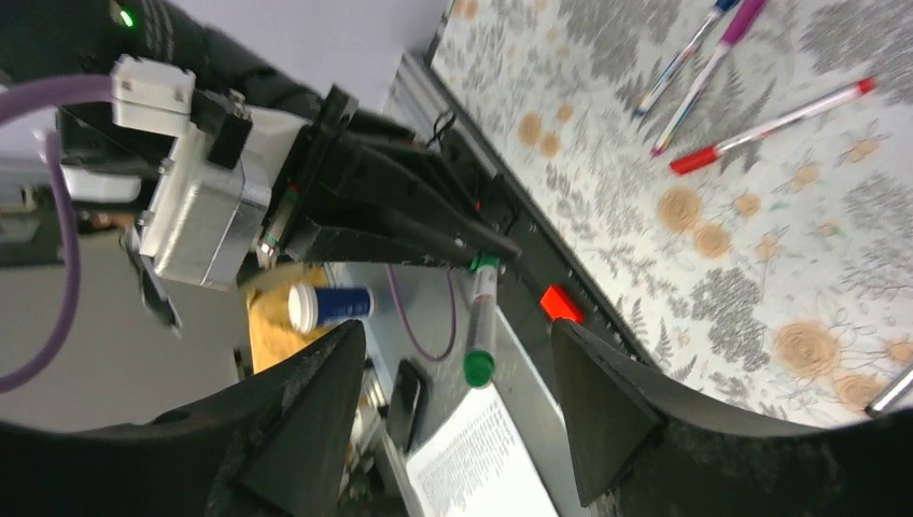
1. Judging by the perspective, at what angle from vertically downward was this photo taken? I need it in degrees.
54°.
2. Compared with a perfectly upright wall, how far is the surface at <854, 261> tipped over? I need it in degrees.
90°.
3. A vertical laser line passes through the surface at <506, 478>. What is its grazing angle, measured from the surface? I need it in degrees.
89°.
